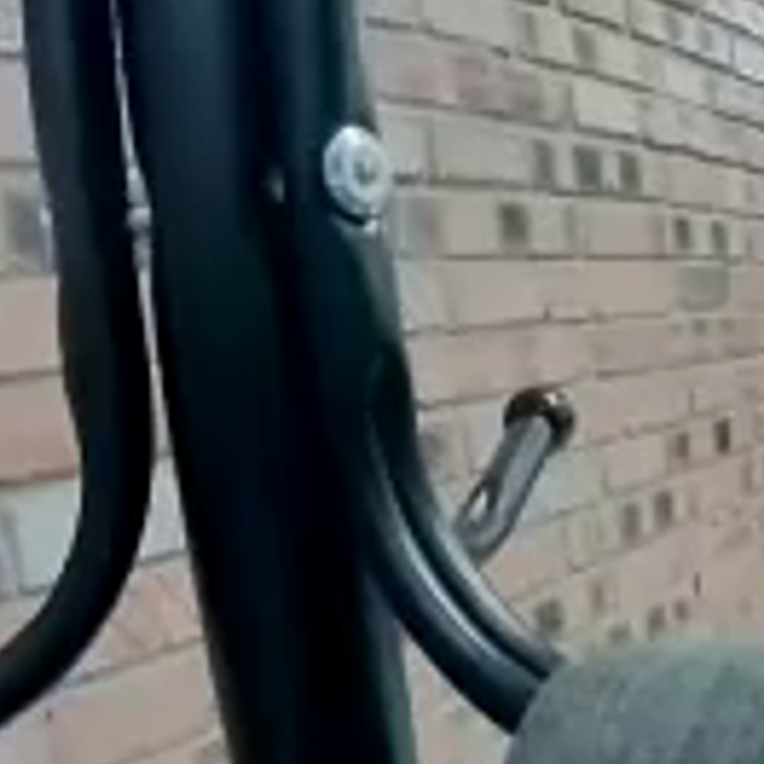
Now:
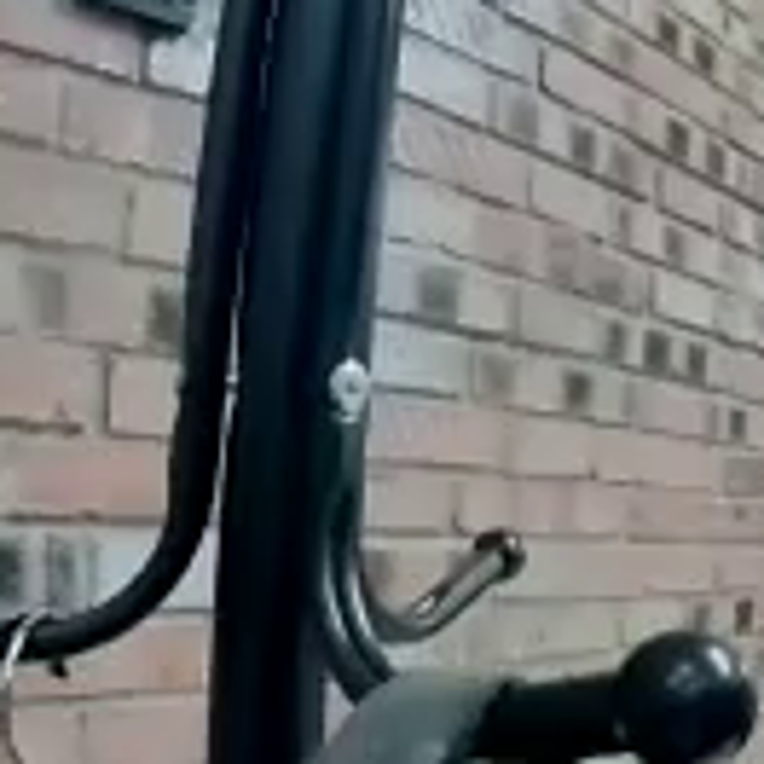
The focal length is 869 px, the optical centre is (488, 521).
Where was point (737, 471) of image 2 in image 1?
[691, 285]
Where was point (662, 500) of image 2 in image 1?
[623, 330]
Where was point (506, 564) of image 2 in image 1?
[555, 432]
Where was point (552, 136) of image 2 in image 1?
out of view
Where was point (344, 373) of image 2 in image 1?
[352, 154]
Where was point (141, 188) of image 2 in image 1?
out of view
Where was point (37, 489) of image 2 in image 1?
out of view
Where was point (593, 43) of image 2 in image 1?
out of view
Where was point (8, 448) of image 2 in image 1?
out of view
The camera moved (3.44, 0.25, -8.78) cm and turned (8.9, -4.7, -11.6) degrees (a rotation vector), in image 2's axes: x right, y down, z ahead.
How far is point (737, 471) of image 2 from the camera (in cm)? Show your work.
In image 1: (691, 285)
Lens distortion: too large to triangulate
Estimated depth ≈ 105.1 cm
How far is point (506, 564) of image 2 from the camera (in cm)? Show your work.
In image 1: (555, 432)
Lens distortion: small
Without the rotation = (555, 432) rotated by (-8.9, 4.7, 11.6) degrees = (630, 589)
Shift in x = 630 − 506 = 124 px
Pixels from centre = 630 − 488 = 142 px
Depth = (focal length × move right − pixels from centre × move ahead) ÷ shift = (869 × 3.44 − 142 × (-8.78)) ÷ 124 = (2989.36 − (-1246.76)) ÷ 124 = 4236.12 ÷ 124 = 34.2 cm
